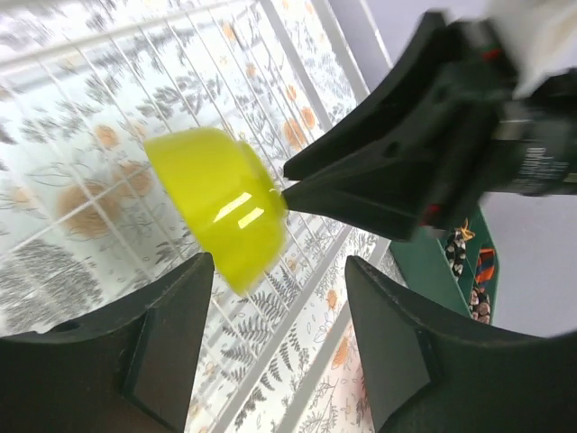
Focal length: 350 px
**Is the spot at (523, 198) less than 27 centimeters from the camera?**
no

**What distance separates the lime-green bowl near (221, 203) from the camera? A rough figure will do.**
The camera is 18 centimeters from the lime-green bowl near (221, 203).

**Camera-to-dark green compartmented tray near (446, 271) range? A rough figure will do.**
It's about 52 centimeters away.

